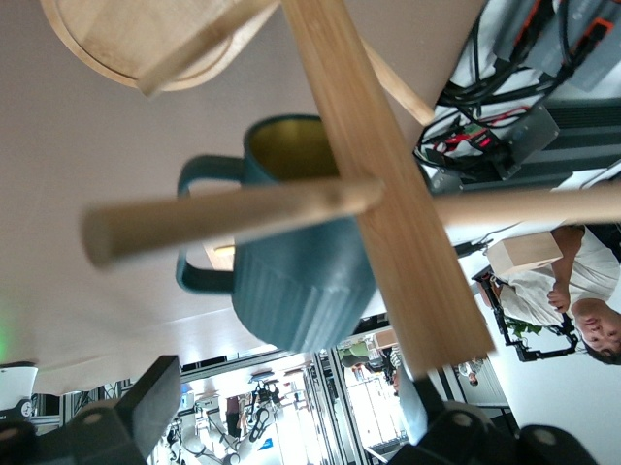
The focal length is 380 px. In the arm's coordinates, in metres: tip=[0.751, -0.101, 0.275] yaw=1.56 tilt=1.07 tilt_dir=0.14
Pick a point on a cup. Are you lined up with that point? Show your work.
Cup: at (301, 282)
Spot straight below the gripper: (275, 319)
Error right in the image ≈ 0.015 m
Error up in the image ≈ 0.024 m
Image right, in the arm's axes = (cos(yaw), sin(yaw)) = (cos(1.56), sin(1.56)) = (0.011, 1.000)
Image up, in the arm's axes = (-sin(yaw), cos(yaw)) = (-1.000, 0.011)
Move = error right × image right + error up × image up = 0.015 × (0.011, 1.000) + 0.024 × (-1.000, 0.011) = (-0.024, 0.015) m
New position = tip + move = (0.751, -0.101) + (-0.024, 0.015) = (0.727, -0.086) m
Length of the move = √((-0.024)² + 0.015²) = 0.028 m
Lined up (within 0.02 m)? 0.028 ≥ 0.02, so no
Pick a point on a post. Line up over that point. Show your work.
Post: at (388, 195)
Spot straight below the gripper: (275, 319)
Error right in the image ≈ 0.050 m
Error up in the image ≈ 0.063 m
Image right, in the arm's axes = (cos(yaw), sin(yaw)) = (cos(1.56), sin(1.56)) = (0.011, 1.000)
Image up, in the arm's axes = (-sin(yaw), cos(yaw)) = (-1.000, 0.011)
Move = error right × image right + error up × image up = 0.050 × (0.011, 1.000) + 0.063 × (-1.000, 0.011) = (-0.062, 0.051) m
New position = tip + move = (0.751, -0.101) + (-0.062, 0.051) = (0.689, -0.050) m
Length of the move = √((-0.062)² + 0.051²) = 0.080 m
Lined up before the move (within 0.02 m)? 0.080 ≥ 0.02, so no
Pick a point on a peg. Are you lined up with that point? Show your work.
Peg: at (224, 213)
Spot straight below the gripper: (275, 319)
Error right in the image ≈ -0.003 m
Error up in the image ≈ 0.085 m
Image right, in the arm's axes = (cos(yaw), sin(yaw)) = (cos(1.56), sin(1.56)) = (0.011, 1.000)
Image up, in the arm's axes = (-sin(yaw), cos(yaw)) = (-1.000, 0.011)
Move = error right × image right + error up × image up = -0.003 × (0.011, 1.000) + 0.085 × (-1.000, 0.011) = (-0.085, -0.002) m
New position = tip + move = (0.751, -0.101) + (-0.085, -0.002) = (0.666, -0.103) m
Length of the move = √((-0.085)² + (-0.002)²) = 0.085 m
Lined up (within 0.02 m)? 0.085 ≥ 0.02, so no
